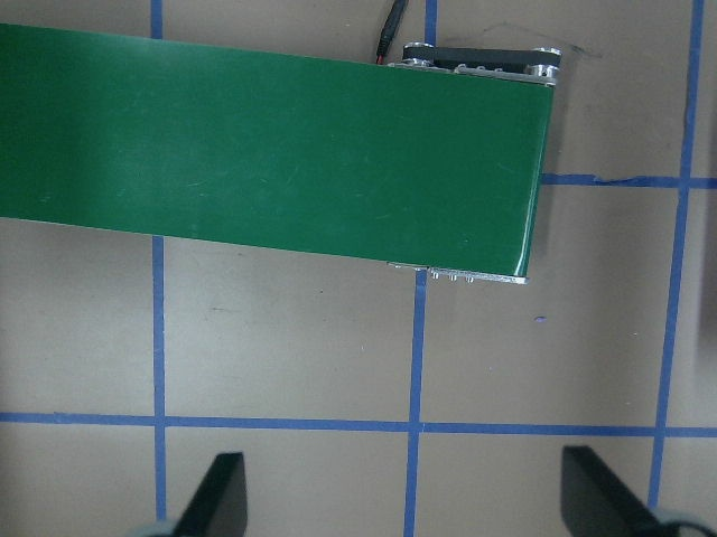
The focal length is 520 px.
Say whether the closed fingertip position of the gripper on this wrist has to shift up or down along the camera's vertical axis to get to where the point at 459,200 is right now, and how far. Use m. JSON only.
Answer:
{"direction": "up", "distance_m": 0.110}

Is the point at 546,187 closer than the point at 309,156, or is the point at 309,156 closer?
the point at 309,156

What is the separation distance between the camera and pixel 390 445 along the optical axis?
1.643 feet

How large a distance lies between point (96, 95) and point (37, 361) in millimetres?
263

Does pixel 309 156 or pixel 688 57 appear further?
pixel 688 57

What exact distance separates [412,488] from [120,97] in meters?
0.434

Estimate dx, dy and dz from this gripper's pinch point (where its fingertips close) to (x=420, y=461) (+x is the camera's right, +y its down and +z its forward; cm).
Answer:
(4.3, 13.1, 34.3)

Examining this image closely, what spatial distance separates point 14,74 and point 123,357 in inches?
10.13

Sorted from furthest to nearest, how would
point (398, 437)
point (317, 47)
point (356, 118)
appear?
point (398, 437)
point (317, 47)
point (356, 118)

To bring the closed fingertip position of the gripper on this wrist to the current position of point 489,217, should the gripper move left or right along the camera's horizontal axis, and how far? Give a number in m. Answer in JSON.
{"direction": "right", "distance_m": 0.086}

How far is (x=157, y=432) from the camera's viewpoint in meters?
0.499

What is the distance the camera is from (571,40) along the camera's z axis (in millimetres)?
460

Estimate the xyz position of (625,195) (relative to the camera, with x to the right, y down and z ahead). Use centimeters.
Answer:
(23.9, -6.4, 47.5)

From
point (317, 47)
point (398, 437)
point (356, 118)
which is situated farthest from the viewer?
point (398, 437)

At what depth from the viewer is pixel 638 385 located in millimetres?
495

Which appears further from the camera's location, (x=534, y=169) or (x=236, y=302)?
(x=236, y=302)

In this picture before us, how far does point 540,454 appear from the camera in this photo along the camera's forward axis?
503 millimetres

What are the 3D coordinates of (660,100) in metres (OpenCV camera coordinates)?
(0.267, -0.149, 0.466)

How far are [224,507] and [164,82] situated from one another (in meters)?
0.360

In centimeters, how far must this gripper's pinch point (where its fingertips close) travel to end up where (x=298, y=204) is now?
27.5

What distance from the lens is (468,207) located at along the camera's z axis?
0.406 m

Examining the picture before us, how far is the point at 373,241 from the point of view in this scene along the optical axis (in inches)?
16.02

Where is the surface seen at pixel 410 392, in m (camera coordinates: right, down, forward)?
(0.043, 0.122, 0.495)

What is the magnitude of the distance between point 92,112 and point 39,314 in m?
0.208

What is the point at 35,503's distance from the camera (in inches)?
19.94

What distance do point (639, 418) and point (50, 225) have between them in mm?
585

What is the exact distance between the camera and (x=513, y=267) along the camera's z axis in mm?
409
